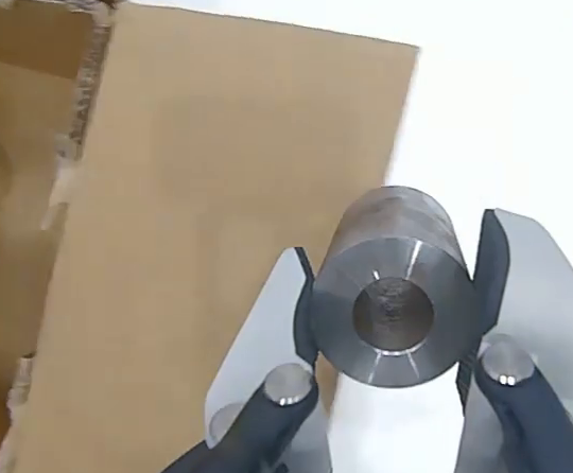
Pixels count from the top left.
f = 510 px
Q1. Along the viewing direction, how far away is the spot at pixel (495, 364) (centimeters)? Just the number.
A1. 7.6

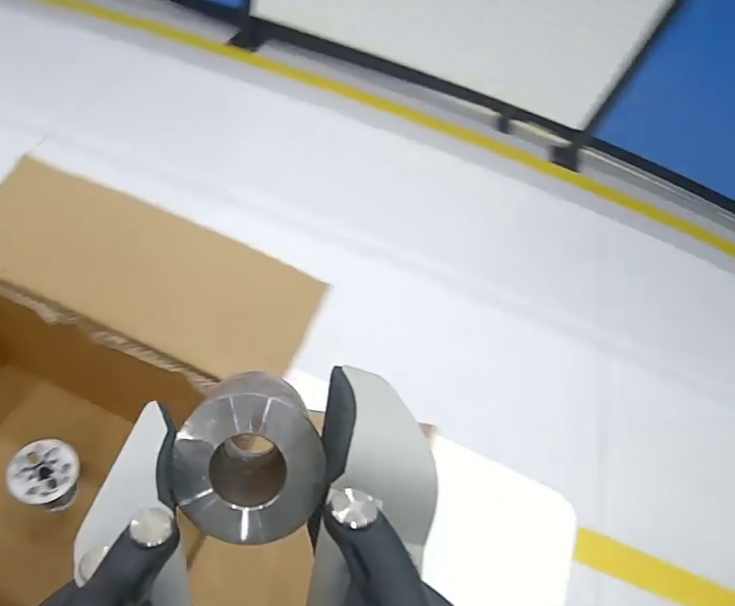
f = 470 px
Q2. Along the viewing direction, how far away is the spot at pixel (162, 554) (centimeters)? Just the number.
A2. 7.5

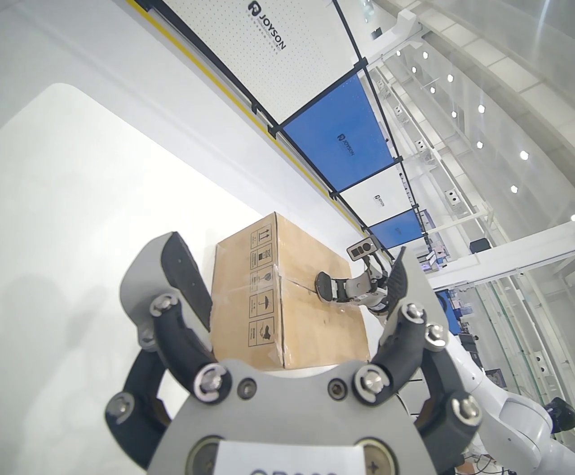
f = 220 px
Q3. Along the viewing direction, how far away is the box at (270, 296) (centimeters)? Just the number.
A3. 30.6

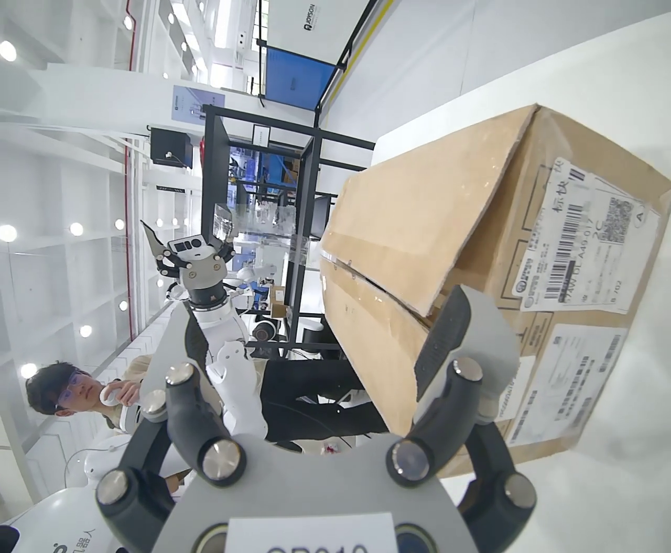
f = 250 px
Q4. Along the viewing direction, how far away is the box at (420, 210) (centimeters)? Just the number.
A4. 17.6

